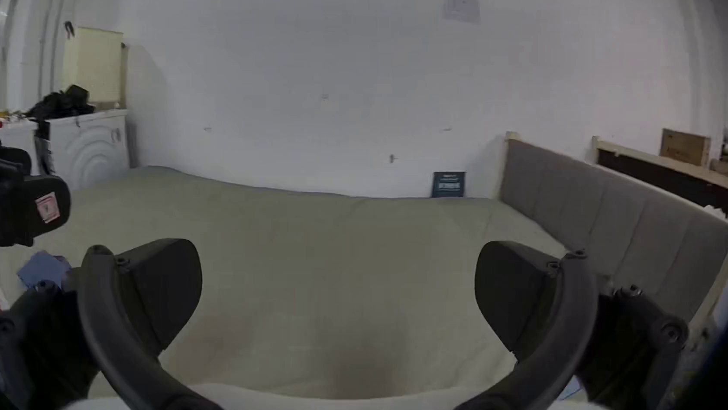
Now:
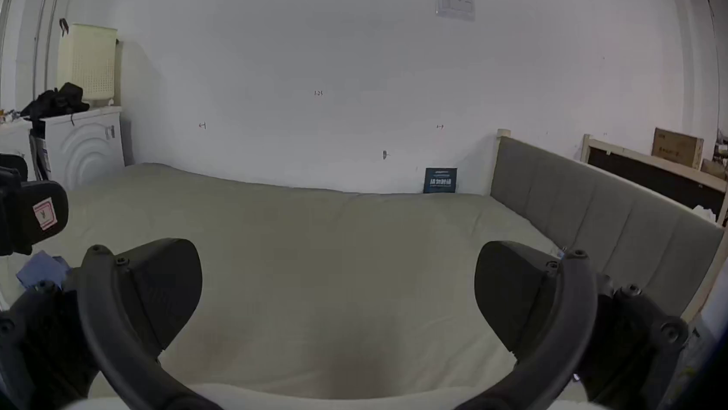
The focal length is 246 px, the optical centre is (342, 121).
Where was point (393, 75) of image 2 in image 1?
[400, 78]
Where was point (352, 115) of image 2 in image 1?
[358, 118]
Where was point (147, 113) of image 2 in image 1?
[152, 116]
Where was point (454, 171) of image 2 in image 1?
[462, 175]
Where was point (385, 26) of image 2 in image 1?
[390, 28]
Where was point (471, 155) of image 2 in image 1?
[479, 159]
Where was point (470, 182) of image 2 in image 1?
[479, 186]
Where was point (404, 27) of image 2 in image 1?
[410, 30]
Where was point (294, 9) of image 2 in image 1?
[299, 12]
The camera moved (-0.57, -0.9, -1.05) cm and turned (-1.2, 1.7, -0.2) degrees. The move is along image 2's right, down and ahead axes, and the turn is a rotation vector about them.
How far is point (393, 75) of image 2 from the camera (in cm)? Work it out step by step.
Same point in image 1: (400, 78)
Lens distortion: small
Without the rotation = (400, 78) rotated by (1.2, -1.7, 0.2) degrees = (393, 73)
Parallax in y = 73 - 75 = -2 px, too small to triangulate
Estimated depth ≈ 114.5 cm
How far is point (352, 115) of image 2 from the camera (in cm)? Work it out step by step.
Same point in image 1: (358, 118)
Lens distortion: small
Without the rotation = (358, 118) rotated by (1.2, -1.7, 0.2) degrees = (351, 113)
Parallax in y = 113 - 115 = -2 px, too small to triangulate
Estimated depth ≈ 117.3 cm
